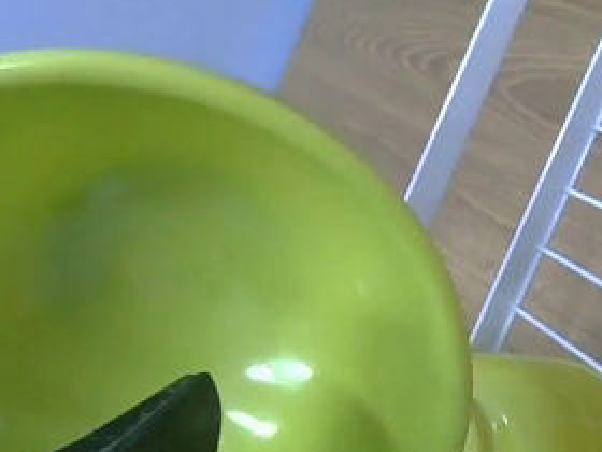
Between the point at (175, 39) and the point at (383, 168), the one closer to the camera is the point at (383, 168).
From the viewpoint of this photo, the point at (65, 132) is 0.140 m away.
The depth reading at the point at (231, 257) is 0.162 m.
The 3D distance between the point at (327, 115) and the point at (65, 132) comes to 0.507 m.
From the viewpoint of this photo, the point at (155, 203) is 0.159 m away.
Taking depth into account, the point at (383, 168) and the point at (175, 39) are 0.280 m apart.
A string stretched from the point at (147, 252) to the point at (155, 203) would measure 0.012 m.
